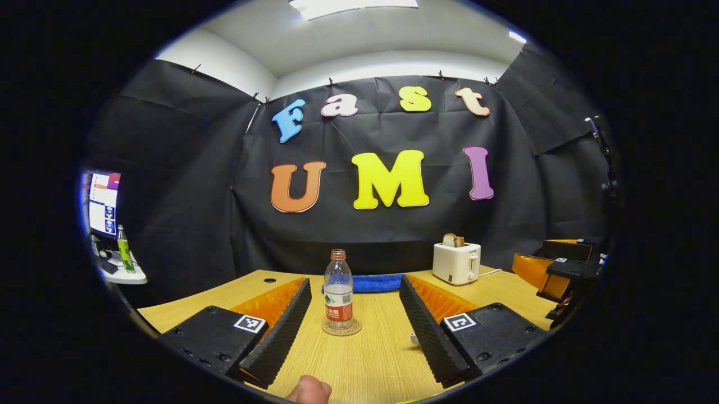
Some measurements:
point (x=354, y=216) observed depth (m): 0.731
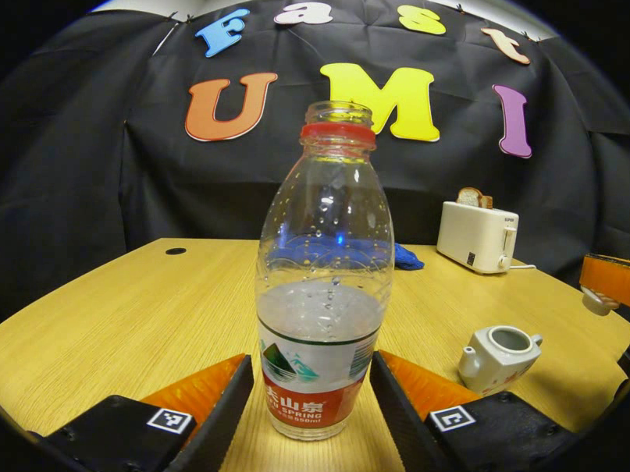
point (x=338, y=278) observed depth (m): 0.089
